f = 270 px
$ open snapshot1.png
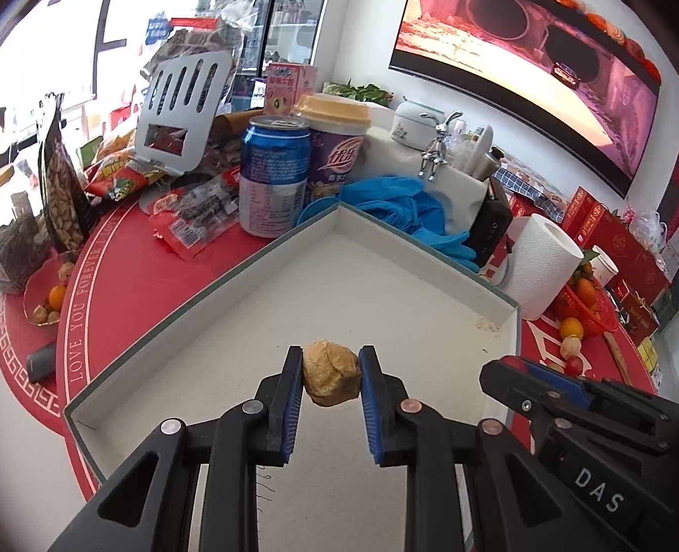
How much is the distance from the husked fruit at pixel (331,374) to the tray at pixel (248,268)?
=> ~11.3 cm
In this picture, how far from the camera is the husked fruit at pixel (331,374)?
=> ~10.0 cm
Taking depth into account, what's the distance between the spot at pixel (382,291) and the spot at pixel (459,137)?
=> ~21.6 cm
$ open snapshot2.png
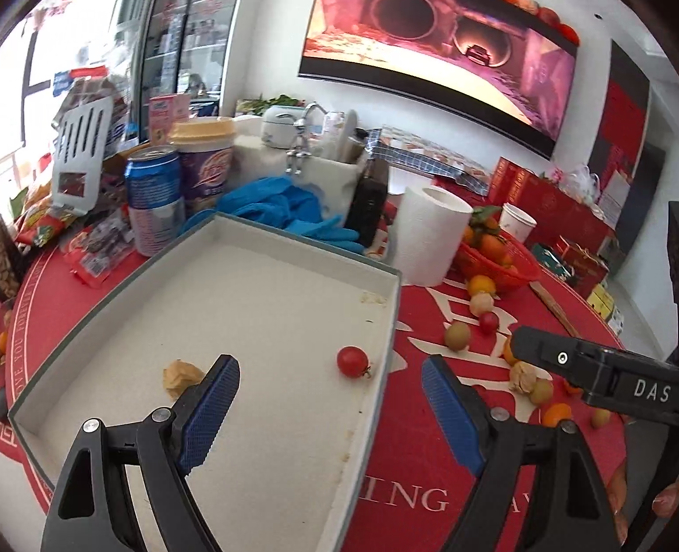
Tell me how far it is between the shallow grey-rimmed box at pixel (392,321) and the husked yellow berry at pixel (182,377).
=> ~15.2 cm
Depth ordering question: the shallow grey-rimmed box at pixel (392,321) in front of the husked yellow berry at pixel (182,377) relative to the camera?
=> No
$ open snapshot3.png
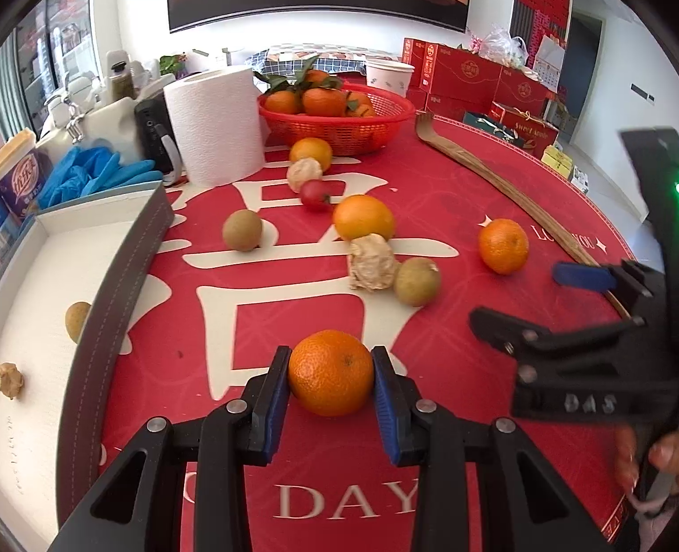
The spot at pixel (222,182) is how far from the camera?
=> ~21.6 cm
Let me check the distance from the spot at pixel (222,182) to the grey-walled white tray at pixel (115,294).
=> ~13.8 cm
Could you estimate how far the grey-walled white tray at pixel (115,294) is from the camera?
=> ~11.6 cm
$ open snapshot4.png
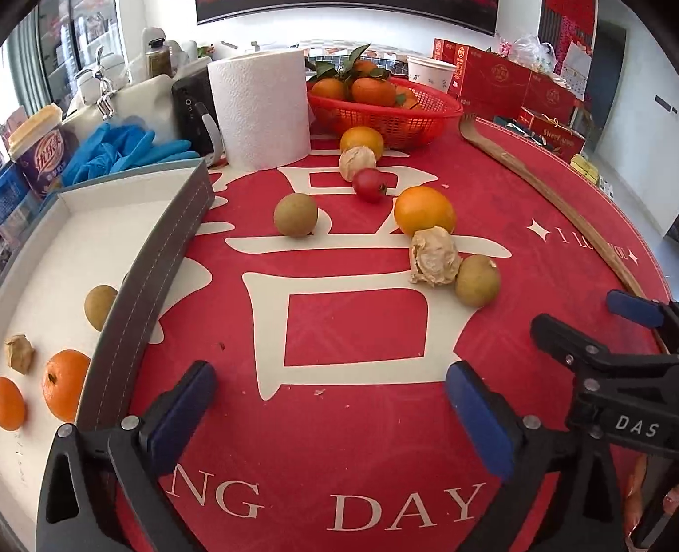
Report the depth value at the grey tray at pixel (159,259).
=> ~12.3 cm
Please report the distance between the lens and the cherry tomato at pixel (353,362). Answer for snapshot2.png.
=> ~18.5 cm
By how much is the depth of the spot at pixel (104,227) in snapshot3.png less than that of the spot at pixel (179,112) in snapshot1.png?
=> 3.3 cm
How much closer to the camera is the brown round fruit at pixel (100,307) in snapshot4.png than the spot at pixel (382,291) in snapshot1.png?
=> 13.7 cm
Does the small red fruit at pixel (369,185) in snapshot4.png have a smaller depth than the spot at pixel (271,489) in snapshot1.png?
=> No
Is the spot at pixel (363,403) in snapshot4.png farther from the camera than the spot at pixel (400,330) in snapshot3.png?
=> No
